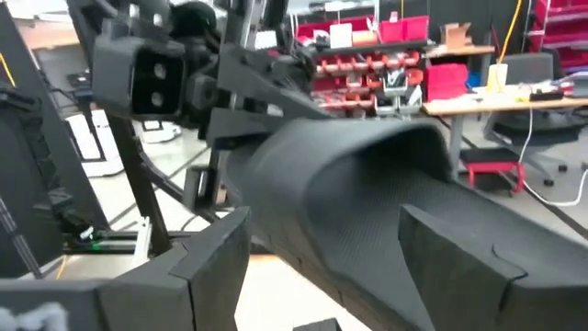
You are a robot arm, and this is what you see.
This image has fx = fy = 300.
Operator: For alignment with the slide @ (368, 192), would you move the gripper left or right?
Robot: right
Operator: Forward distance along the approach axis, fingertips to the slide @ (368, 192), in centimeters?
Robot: 5.5 cm
